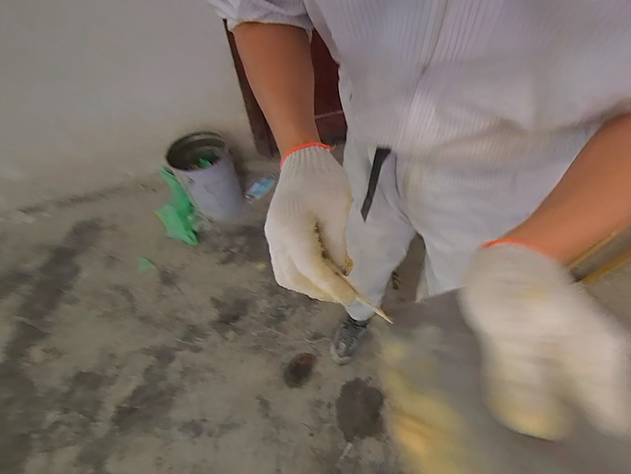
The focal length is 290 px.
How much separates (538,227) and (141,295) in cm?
149.9

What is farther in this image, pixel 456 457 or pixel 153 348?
pixel 153 348

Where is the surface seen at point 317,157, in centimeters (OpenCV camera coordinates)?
(0.1, -7.3, 27.0)

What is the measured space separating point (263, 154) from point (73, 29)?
111.3 cm

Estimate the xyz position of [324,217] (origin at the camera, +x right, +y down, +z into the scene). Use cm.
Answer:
(0.8, -1.7, 25.1)

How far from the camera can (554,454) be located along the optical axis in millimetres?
149

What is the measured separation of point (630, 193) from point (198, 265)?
4.766ft

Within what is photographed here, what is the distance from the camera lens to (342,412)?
1.052 m

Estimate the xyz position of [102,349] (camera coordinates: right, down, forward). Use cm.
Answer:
(-86.0, 45.3, 118.5)

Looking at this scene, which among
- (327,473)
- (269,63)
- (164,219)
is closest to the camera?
(269,63)

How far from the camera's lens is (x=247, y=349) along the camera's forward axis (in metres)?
1.180

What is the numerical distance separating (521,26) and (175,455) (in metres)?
1.353

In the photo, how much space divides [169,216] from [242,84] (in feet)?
2.465

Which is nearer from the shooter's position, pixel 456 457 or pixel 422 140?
pixel 456 457

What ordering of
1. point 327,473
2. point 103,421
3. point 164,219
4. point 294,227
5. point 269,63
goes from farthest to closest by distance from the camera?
point 164,219, point 103,421, point 327,473, point 269,63, point 294,227

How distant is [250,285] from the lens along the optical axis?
4.506 ft

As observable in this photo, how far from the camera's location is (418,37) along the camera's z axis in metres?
0.264

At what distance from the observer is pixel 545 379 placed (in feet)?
0.526

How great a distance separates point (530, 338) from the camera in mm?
174

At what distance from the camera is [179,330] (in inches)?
49.54

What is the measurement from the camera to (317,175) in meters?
0.256

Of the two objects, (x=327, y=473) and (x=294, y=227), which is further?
(x=327, y=473)

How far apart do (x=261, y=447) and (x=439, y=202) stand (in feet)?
3.276
